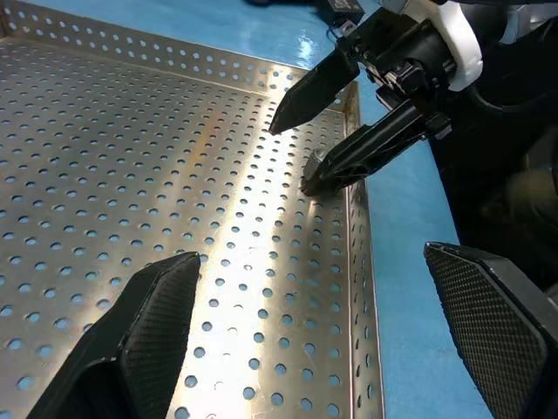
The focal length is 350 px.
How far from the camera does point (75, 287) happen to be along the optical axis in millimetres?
190

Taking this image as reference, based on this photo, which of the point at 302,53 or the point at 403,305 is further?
the point at 302,53

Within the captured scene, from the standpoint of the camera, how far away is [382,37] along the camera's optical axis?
19.8 centimetres

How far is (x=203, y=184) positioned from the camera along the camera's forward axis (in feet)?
0.856

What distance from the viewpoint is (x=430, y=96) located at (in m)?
0.182

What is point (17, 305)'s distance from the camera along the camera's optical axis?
178 mm

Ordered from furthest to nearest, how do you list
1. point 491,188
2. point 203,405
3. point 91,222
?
1. point 491,188
2. point 91,222
3. point 203,405

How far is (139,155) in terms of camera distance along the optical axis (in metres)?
0.270

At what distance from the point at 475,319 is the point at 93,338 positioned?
0.082 m

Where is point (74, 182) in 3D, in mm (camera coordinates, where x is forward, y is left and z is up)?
(241, 144, 21)

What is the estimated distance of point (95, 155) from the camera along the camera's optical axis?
0.858ft

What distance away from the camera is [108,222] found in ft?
0.733

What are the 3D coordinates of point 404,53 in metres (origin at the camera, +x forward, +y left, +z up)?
(0.178, -0.066, 0.083)

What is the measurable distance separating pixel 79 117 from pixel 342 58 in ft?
0.731

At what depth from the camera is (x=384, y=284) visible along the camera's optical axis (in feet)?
0.755

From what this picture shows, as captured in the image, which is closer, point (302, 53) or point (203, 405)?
point (203, 405)

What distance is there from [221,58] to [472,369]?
13.79 inches

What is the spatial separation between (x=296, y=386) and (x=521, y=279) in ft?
0.437

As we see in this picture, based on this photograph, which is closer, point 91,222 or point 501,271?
point 501,271

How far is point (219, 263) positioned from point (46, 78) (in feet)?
0.858

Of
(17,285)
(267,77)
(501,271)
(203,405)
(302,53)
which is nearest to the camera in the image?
(501,271)

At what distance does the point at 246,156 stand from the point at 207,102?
8.9cm

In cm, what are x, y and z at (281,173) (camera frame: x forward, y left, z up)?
(28.4, -0.2, 3.2)
